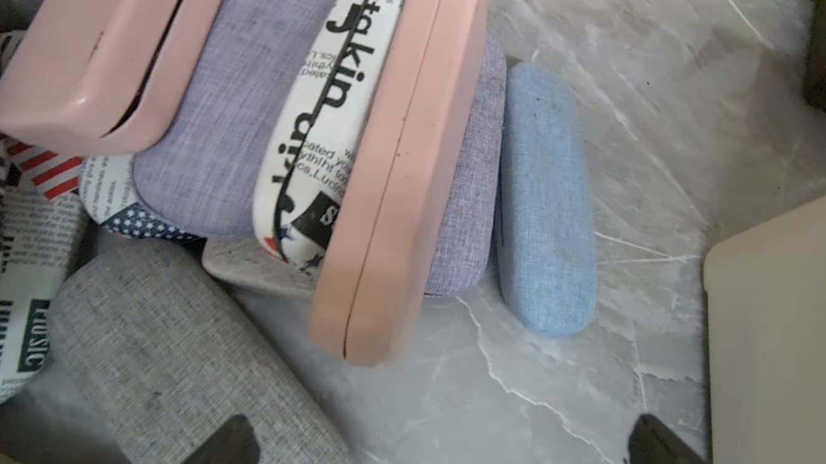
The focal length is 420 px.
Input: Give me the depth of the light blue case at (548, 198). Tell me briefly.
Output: Maybe 23.8 cm.
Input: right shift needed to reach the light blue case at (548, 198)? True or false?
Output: true
